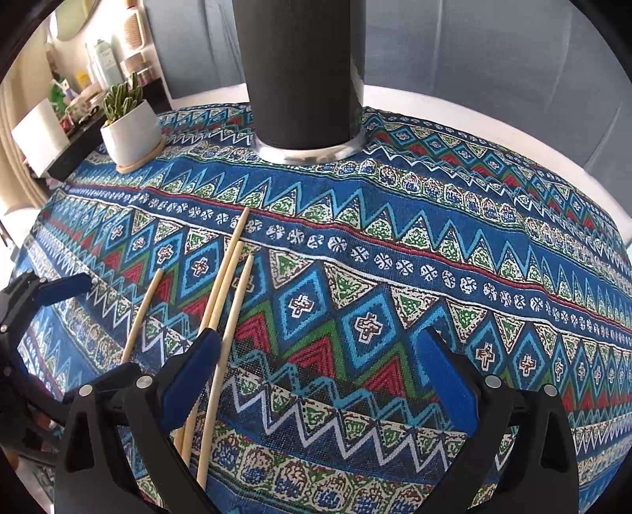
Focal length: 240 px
Prompt: Would you say pixel (369, 185) sits under 0.29 m away from the camera? Write 1 for yes and 0 for no.
Response: 1

Prompt: Which is at a greater distance from the camera, pixel (227, 320) or pixel (302, 409)?
Response: Pixel (227, 320)

Prompt: I want to know how far pixel (337, 383) is from the camera. (in metres)
Response: About 0.10 m

Prompt: At what distance from the camera does pixel (200, 75) appear (metres)?
Response: About 0.36 m

Prompt: Determine the additional camera distance of pixel (155, 126) over pixel (364, 325). (in metres)
Response: About 0.10 m

Prompt: Estimate the true distance between pixel (369, 185) and pixel (155, 126). (in metres)
Response: About 0.27 m

Prompt: Pixel (364, 325) from pixel (200, 75), distance (metres)?
Response: About 0.56 m

